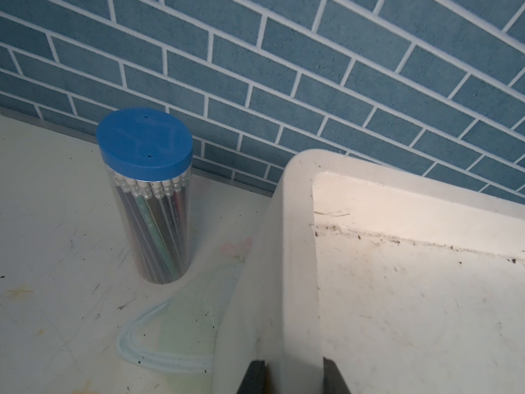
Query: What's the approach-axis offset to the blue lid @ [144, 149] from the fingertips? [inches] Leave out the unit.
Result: 5.2
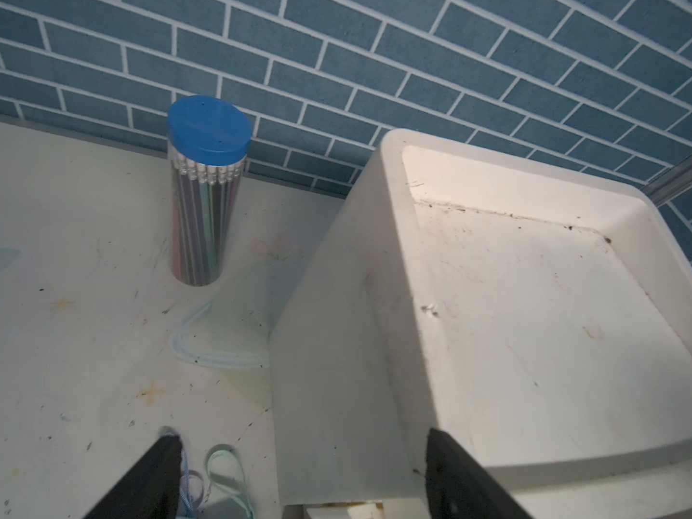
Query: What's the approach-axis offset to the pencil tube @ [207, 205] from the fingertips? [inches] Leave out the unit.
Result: 8.8
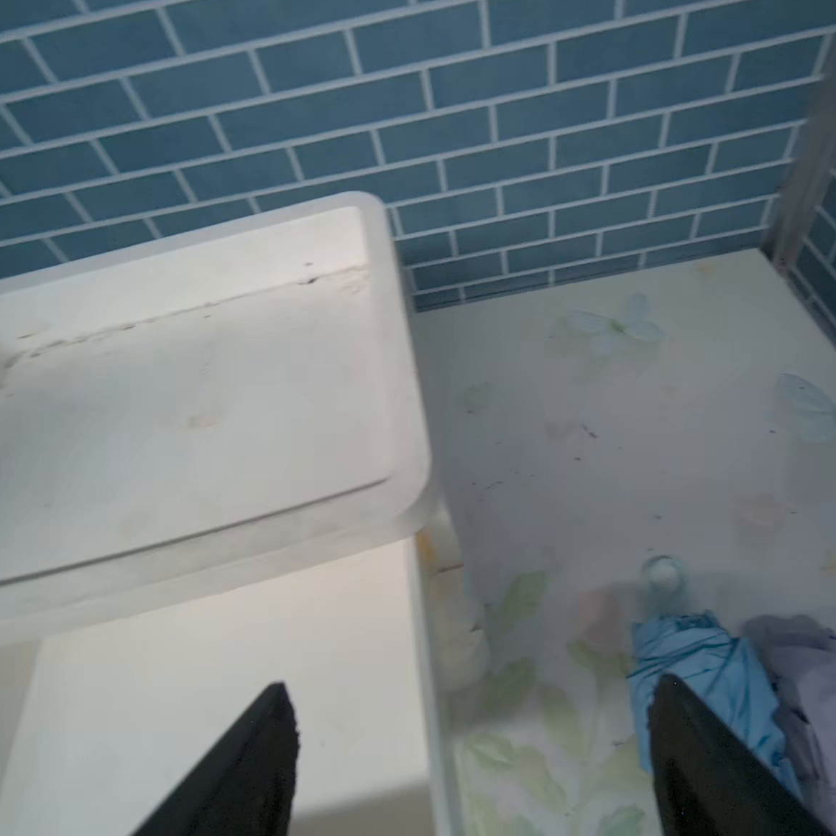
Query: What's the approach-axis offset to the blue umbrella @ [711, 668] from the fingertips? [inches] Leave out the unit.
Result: 5.9
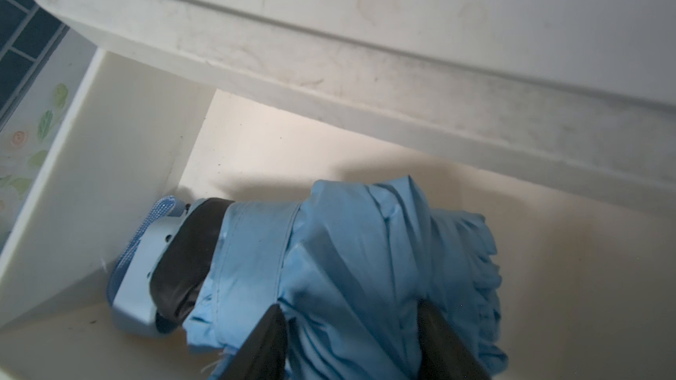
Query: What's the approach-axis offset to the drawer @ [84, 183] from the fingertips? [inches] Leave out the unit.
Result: 1.5
